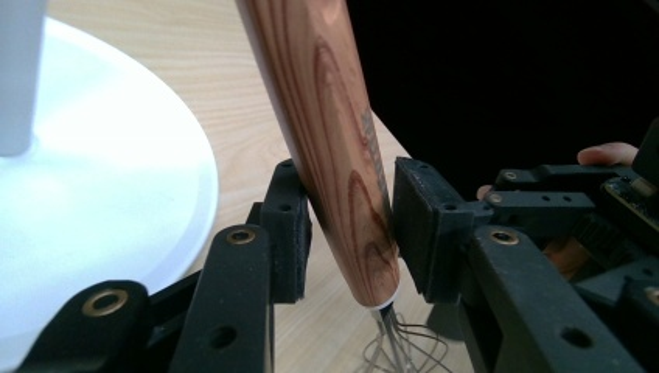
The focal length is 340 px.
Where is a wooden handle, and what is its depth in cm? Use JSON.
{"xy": [299, 28], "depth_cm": 6.7}
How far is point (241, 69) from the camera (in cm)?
33.5
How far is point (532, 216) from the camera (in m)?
0.152
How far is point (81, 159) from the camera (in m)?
0.176
